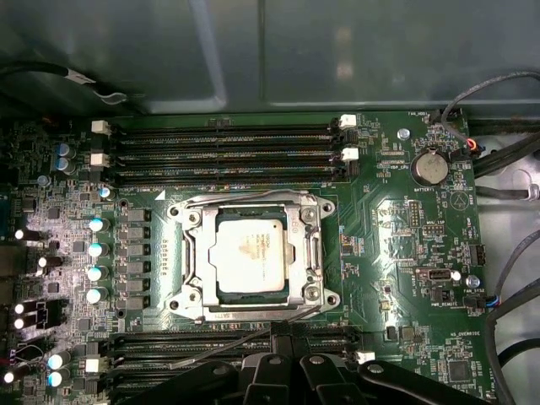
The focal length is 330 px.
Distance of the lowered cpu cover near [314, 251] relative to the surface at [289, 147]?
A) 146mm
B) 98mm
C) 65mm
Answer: C
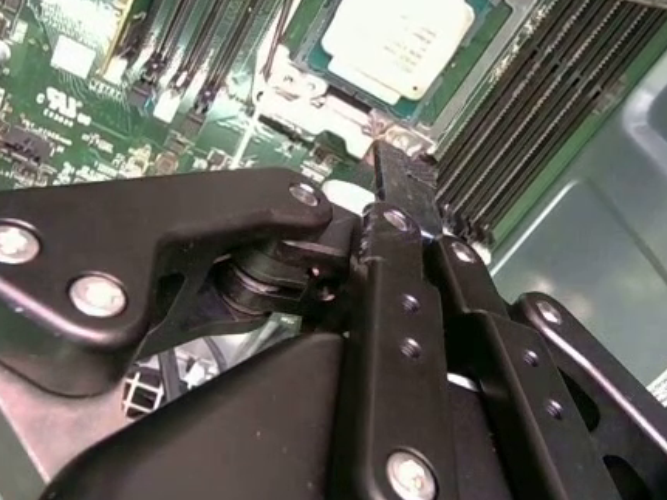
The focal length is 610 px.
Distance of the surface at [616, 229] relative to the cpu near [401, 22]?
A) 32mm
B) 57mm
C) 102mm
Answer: C
